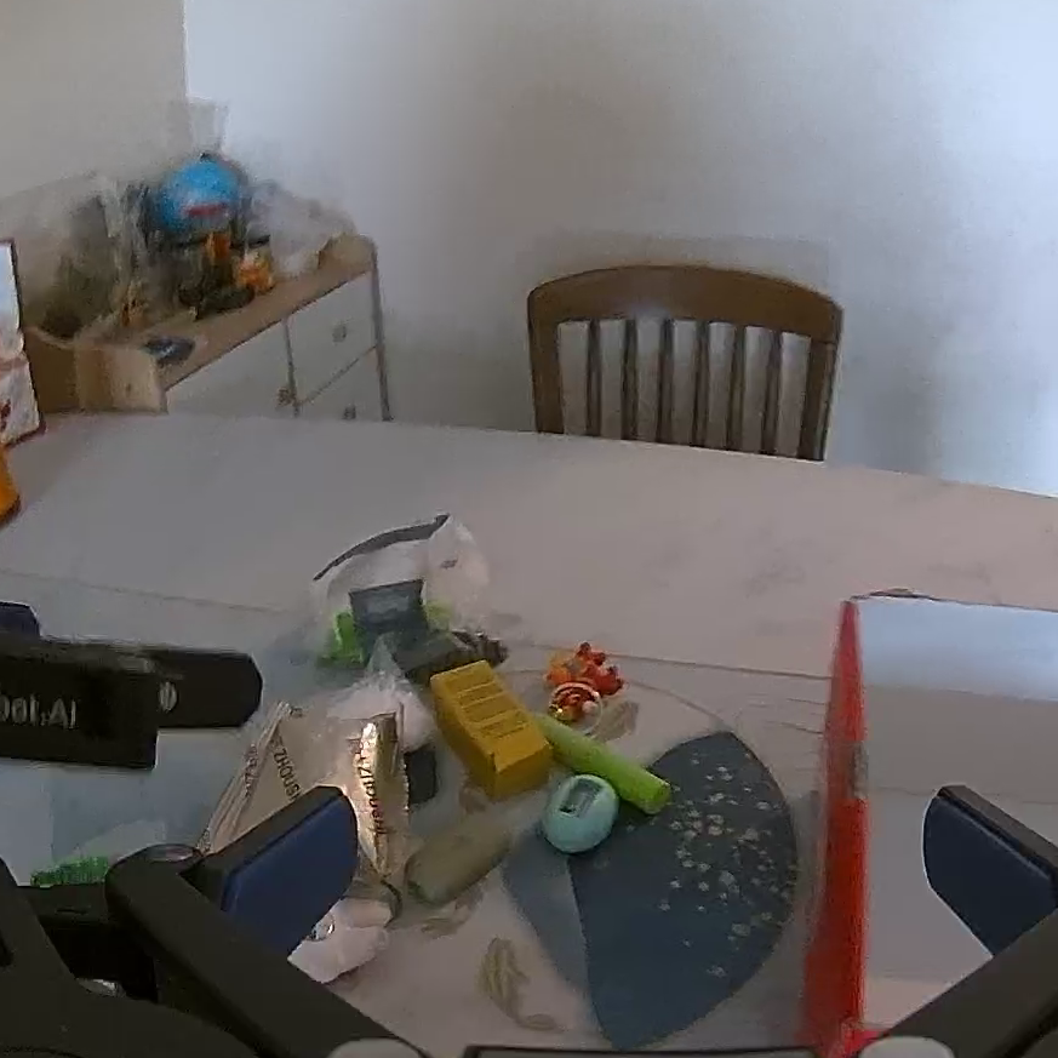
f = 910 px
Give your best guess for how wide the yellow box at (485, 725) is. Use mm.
About 39 millimeters
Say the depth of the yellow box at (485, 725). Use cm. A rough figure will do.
About 42 centimeters
